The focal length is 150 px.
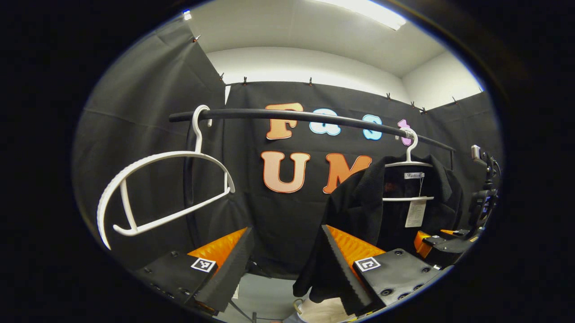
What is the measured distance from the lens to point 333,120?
232 millimetres

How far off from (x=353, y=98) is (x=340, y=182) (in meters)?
0.82

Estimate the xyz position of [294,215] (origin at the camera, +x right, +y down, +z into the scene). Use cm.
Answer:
(4.6, 40.4, 91.4)

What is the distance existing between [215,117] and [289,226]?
3.096 feet

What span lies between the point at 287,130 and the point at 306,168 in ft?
1.04

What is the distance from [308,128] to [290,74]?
916 mm

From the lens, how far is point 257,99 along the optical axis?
1.01 meters

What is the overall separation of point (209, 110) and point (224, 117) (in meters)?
0.04

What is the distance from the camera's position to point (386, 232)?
0.26 metres

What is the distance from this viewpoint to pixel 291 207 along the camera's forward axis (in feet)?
2.99

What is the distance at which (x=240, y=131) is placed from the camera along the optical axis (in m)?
0.96

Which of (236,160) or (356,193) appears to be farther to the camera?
(236,160)

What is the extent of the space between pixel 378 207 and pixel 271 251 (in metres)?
1.06

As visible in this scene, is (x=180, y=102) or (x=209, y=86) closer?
(x=180, y=102)

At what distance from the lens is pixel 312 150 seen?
3.007 feet

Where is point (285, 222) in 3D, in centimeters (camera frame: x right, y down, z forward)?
(-0.9, 47.2, 92.4)

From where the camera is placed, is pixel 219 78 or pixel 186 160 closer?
pixel 186 160

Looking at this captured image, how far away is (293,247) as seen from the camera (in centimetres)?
93.8

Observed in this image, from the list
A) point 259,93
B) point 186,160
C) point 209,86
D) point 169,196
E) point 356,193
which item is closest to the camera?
point 186,160

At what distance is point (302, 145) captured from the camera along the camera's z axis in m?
0.93

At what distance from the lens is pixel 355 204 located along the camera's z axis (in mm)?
287

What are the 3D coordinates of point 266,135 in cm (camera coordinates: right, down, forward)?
(-14.1, -21.7, 95.1)

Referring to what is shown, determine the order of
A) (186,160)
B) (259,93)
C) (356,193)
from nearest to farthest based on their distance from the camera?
(186,160) → (356,193) → (259,93)
